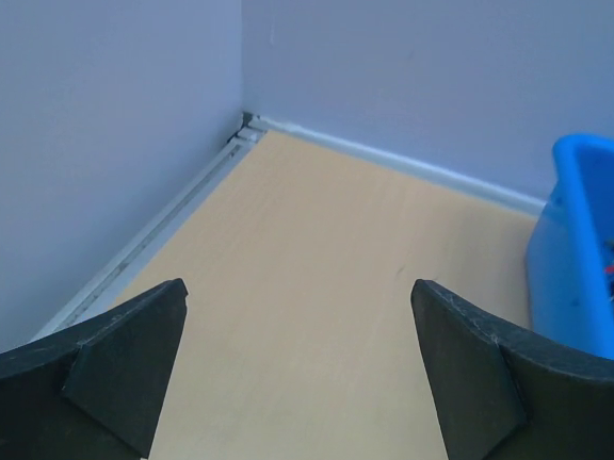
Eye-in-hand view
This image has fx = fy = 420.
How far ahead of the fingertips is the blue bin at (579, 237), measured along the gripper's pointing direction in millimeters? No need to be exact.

103 mm

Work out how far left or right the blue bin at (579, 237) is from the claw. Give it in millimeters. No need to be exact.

right: 191 mm

